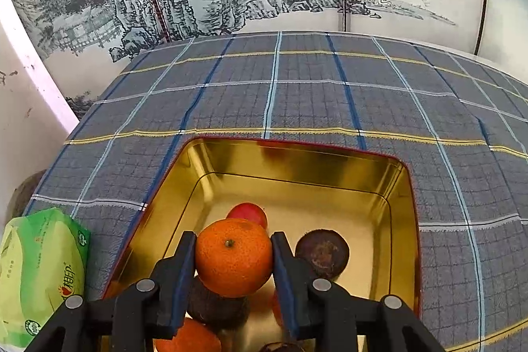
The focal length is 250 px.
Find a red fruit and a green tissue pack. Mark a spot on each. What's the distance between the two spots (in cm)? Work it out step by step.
Red fruit: at (250, 212), depth ≈ 17.2 cm
Green tissue pack: at (40, 269), depth ≈ 13.8 cm
Difference across the image ≈ 17.2 cm
Depth difference = 17.2 - 13.8 = 3.4 cm
Straight-line distance = sqrt(difference across the image^2 + depth difference^2) = sqrt(17.2^2 + 3.4^2) = 17.5 cm
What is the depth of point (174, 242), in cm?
19.5
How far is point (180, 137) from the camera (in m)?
0.283
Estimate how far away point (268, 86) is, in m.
0.323
